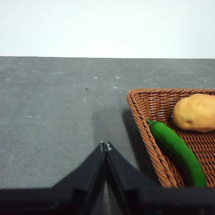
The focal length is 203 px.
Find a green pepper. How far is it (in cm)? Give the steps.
Position in the image: (178, 153)
Endpoints: (168, 158), (187, 145)
Span in pixels = sqrt((187 - 168)^2 + (158 - 145)^2) = 23 px
True span: about 3.2 cm
Distance from the camera = focal length * true span / span in pixels = 203 * 3.2 / 23 = 28.2 cm
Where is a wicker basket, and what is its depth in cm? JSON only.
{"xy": [147, 130], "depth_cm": 26.9}
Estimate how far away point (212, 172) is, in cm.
27.8
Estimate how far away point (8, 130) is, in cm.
35.5
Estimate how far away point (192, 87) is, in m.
0.563
